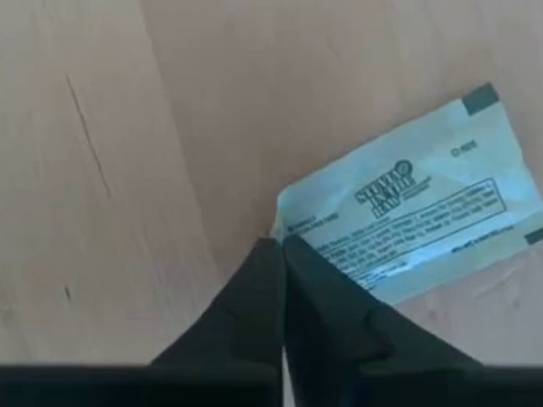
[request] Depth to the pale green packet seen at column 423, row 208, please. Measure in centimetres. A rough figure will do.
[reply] Looks like 10 centimetres.
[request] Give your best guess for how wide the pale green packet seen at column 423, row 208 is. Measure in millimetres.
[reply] I'd estimate 42 millimetres.
